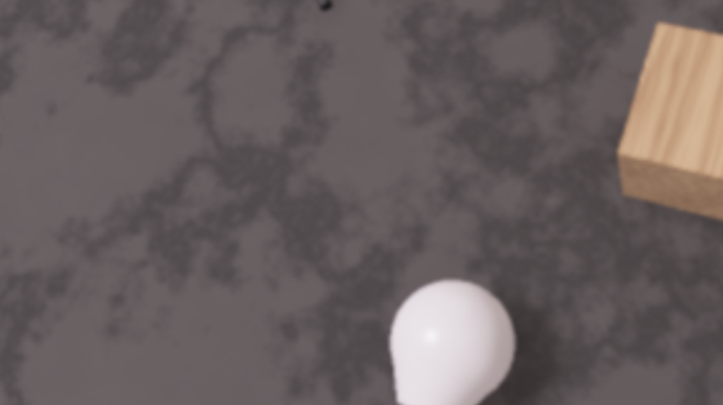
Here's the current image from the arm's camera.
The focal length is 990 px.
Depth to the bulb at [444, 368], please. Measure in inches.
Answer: Approximately 10.3 inches.
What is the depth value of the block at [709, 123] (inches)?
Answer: About 9.9 inches.
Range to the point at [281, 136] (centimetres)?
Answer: Around 33.0 centimetres.
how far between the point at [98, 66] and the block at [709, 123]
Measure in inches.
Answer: Somewhere around 8.4 inches.
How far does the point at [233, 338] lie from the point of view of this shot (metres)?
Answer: The camera is 0.314 metres from the point at [233, 338].
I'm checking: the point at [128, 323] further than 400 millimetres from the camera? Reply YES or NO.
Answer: NO
